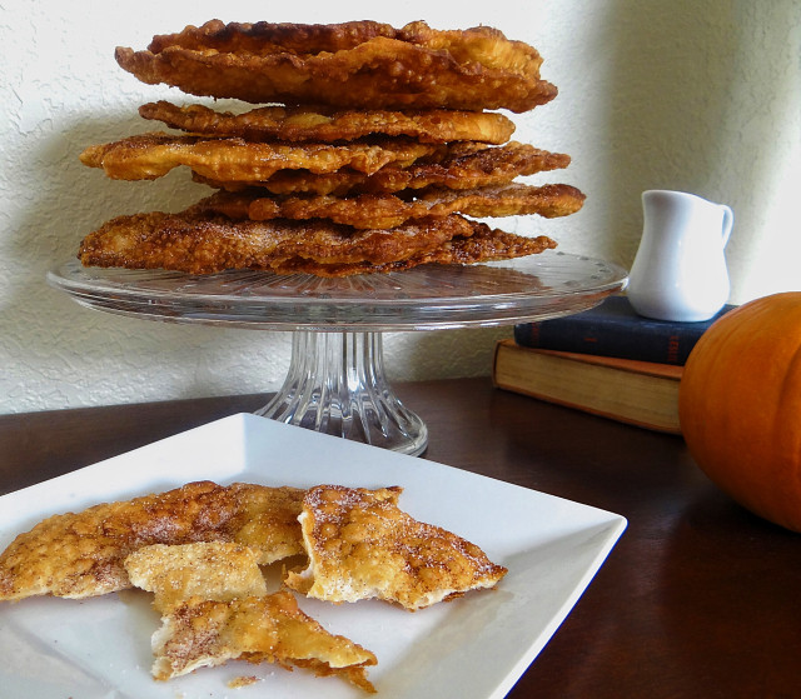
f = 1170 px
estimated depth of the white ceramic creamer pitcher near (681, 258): 730 mm
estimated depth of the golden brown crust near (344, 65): 556 mm
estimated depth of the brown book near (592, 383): 716 mm
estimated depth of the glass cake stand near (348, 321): 532 mm
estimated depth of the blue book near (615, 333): 715 mm
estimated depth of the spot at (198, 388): 748 mm
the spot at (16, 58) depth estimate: 661 mm
